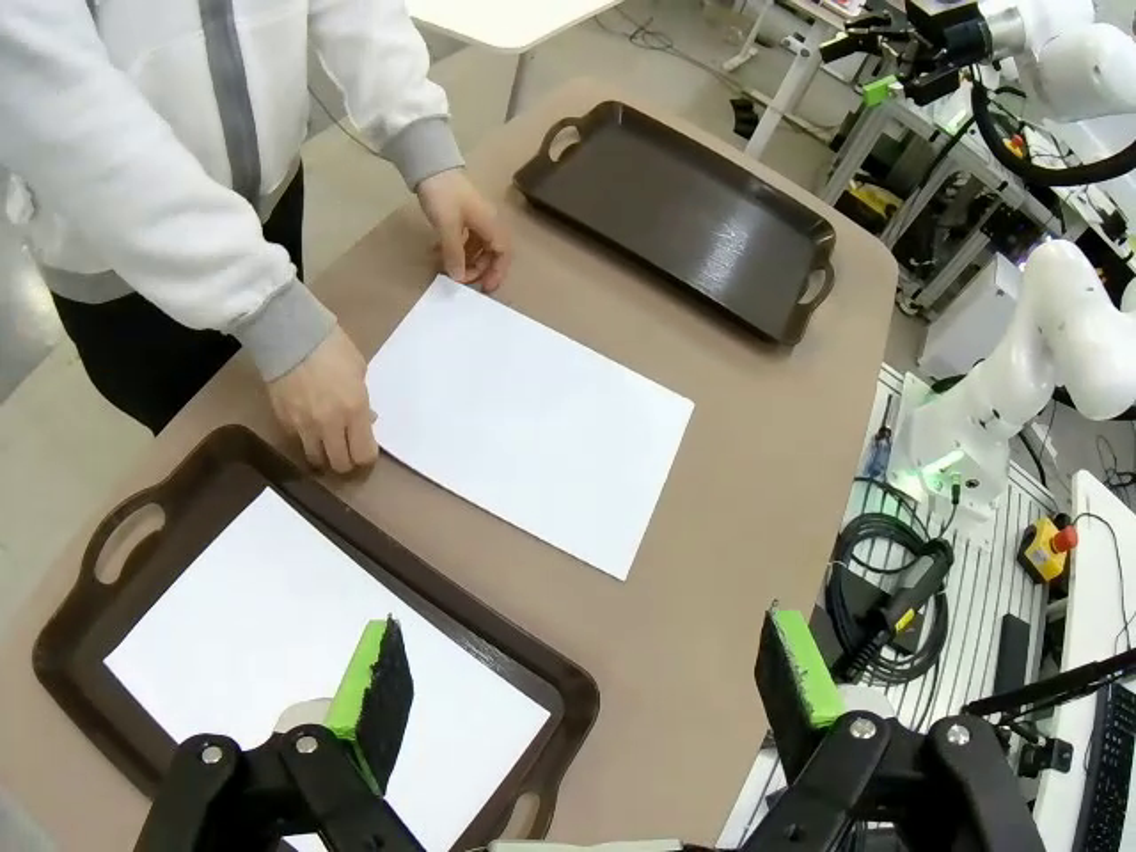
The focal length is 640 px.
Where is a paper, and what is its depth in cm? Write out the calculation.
Position in the image: (506, 412)
Endpoints: (380, 349), (660, 493)
Apparent size = √((660 - 380)² + (493 - 349)²) = 315 px
Physical size ≈ 30.2 cm
Distance = focal length × physical size / apparent size = 640 × 30.2 / 315 = 61.4 cm
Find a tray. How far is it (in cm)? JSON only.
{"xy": [613, 173], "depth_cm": 80.9}
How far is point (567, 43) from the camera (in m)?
2.801
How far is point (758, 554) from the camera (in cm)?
60.3
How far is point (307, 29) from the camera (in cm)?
48.7
